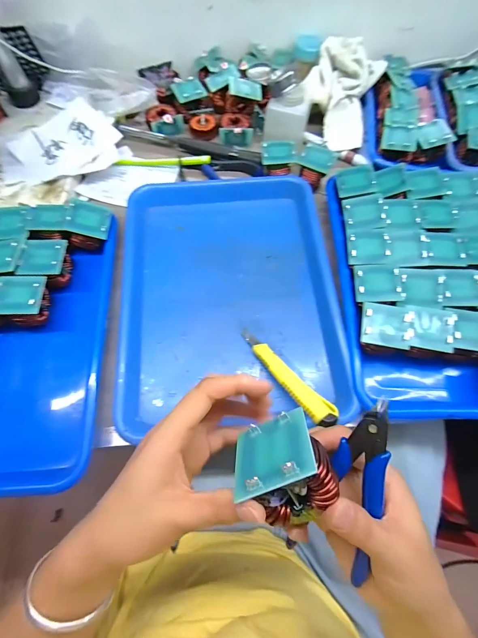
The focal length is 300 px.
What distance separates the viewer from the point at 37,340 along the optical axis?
355mm

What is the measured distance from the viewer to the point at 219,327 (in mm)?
357

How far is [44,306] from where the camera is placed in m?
0.35

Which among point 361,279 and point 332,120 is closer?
point 361,279

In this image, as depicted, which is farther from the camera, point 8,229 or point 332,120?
point 332,120

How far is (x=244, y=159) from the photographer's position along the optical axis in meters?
0.46

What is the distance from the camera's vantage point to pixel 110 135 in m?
0.44

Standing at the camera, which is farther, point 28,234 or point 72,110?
point 72,110

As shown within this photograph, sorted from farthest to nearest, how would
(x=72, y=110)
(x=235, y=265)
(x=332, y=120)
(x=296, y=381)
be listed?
(x=332, y=120)
(x=72, y=110)
(x=235, y=265)
(x=296, y=381)

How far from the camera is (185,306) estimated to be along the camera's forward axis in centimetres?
36.5

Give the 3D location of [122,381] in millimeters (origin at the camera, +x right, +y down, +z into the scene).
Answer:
(-118, 63, 304)

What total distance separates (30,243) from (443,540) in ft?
2.86

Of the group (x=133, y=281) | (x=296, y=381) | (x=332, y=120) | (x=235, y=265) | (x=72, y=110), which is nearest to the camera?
(x=296, y=381)

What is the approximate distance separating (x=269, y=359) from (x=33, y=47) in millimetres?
588

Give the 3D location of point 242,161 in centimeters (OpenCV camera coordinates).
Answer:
(0.5, -23.8, 45.5)

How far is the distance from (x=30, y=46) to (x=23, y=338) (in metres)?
0.45

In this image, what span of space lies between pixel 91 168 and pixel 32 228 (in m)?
0.13

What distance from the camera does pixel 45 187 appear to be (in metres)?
0.41

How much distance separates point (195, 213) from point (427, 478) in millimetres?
450

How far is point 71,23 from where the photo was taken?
1.448ft

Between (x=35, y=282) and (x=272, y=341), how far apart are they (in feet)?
0.89

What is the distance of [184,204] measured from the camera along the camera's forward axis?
0.42m

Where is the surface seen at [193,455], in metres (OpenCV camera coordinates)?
(-0.032, 0.097, 0.214)
